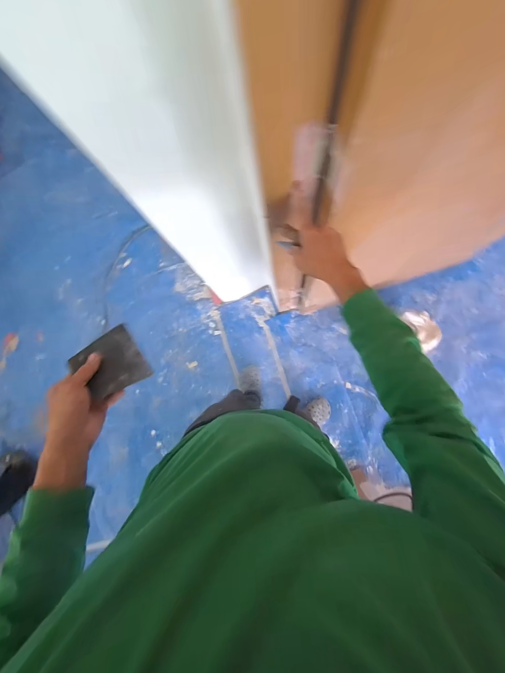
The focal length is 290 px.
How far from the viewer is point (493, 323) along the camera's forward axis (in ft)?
4.554

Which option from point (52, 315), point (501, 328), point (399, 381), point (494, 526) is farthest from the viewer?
point (52, 315)

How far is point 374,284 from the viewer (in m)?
1.461

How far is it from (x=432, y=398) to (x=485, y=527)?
0.137 m

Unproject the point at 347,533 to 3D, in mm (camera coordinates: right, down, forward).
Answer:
(79, 164, 246)

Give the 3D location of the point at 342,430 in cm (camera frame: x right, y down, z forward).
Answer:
(42.6, 44.4, 139.3)

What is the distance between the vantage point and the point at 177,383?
5.027 feet

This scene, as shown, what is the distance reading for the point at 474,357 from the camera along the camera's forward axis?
54.57 inches

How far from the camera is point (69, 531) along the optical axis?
0.355 meters

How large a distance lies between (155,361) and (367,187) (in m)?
1.251

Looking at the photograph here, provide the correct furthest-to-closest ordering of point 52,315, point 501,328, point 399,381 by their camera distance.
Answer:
1. point 52,315
2. point 501,328
3. point 399,381

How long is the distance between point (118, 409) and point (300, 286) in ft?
3.499

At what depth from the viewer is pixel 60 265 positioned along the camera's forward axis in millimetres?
1615

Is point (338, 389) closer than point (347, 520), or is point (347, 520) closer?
point (347, 520)

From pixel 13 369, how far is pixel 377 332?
1.950 metres

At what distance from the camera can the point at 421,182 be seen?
1053 mm

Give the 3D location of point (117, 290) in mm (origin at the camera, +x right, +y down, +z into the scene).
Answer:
(-747, -253, 1627)

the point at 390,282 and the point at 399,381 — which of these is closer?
the point at 399,381

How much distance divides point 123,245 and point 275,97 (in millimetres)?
1528

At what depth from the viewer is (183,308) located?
5.101 feet

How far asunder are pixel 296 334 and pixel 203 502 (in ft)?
3.958

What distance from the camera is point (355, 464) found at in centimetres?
137.0

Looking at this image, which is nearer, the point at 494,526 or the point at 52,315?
the point at 494,526
